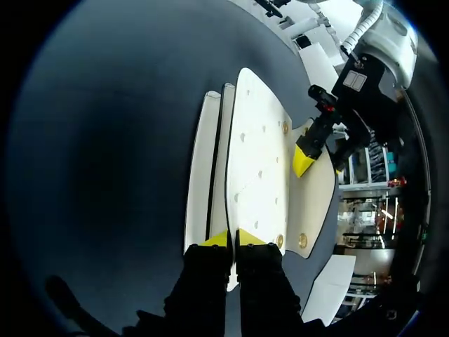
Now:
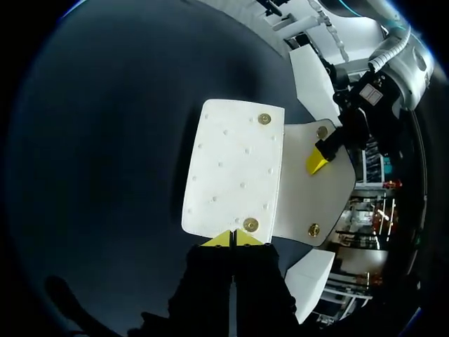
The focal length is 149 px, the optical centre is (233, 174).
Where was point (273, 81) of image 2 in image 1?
[294, 77]
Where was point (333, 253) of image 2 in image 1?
[353, 257]
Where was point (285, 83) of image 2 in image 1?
[303, 81]
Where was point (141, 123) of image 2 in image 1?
[154, 102]
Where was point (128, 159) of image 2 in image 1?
[132, 157]
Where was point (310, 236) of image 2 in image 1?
moved
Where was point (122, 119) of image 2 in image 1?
[124, 94]
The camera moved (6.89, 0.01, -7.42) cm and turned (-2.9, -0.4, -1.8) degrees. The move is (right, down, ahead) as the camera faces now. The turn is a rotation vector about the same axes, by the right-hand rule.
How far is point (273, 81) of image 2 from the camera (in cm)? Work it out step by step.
Match in image 1: (294, 77)
Lens distortion: too large to triangulate
Depth ~ 43.4 cm
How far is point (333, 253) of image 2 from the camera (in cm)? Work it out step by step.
Match in image 1: (353, 257)
Lens distortion: too large to triangulate
Depth ~ 56.0 cm
